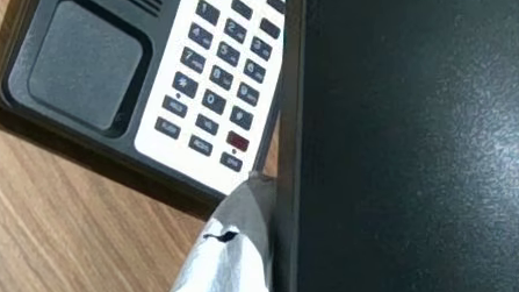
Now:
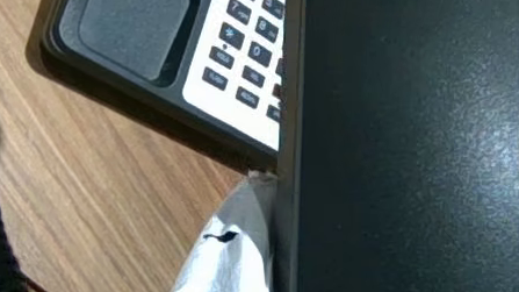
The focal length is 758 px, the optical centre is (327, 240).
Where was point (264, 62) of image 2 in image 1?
[218, 109]
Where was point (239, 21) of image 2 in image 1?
[193, 70]
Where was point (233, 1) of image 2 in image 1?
[187, 51]
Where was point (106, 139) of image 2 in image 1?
[57, 187]
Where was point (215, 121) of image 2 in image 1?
[167, 170]
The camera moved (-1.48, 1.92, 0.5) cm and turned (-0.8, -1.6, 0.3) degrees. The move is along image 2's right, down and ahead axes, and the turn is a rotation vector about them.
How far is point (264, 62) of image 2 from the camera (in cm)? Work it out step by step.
In image 1: (218, 109)
Lens distortion: small
Without the rotation = (218, 109) rotated by (0.8, 1.6, -0.3) degrees = (239, 99)
Parallax in y = 99 - 62 = 37 px
Pixels from centre = 99 - 240 = -141 px
Depth = (focal length · move down - pixels from centre · move ahead) / parallax = (758 · 1.92 - (-141) · 0.5) / 37 = (1455.36 - (-70.5)) / 37 = 1525.86 / 37 = 41.2 cm
